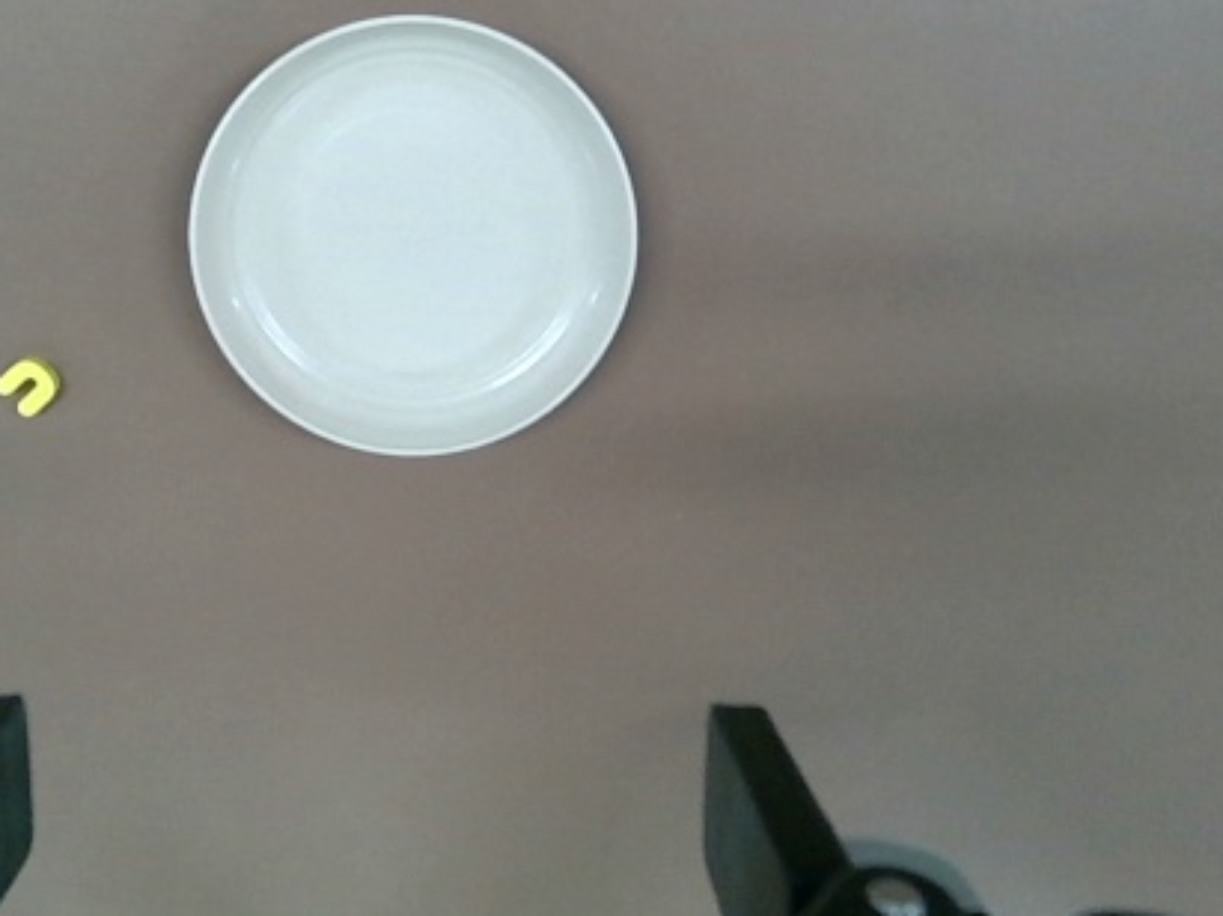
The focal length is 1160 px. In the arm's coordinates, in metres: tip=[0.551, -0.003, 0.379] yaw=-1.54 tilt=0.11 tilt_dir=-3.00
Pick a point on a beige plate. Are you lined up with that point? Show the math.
Beige plate: pixel (412, 236)
Spot straight below the gripper: (411, 258)
Offset right in the picture ≈ 0.000 m
Offset up in the picture ≈ 0.011 m
Picture right, in the arm's axes = (cos(yaw), sin(yaw)) = (cos(-1.54), sin(-1.54)) = (0.031, -1.000)
Picture up, in the arm's axes = (-sin(yaw), cos(yaw)) = (1.000, 0.031)
Move = offset right × picture right + offset up × picture up = 0.000 × (0.031, -1.000) + 0.011 × (1.000, 0.031) = (0.011, 0.000) m
New position = tip + move = (0.551, -0.003) + (0.011, 0.000) = (0.562, -0.003) m
Length of the move = √(0.011² + 0.000²) = 0.011 m
Lined up (within 0.02 m)? 0.011 < 0.02, so yes
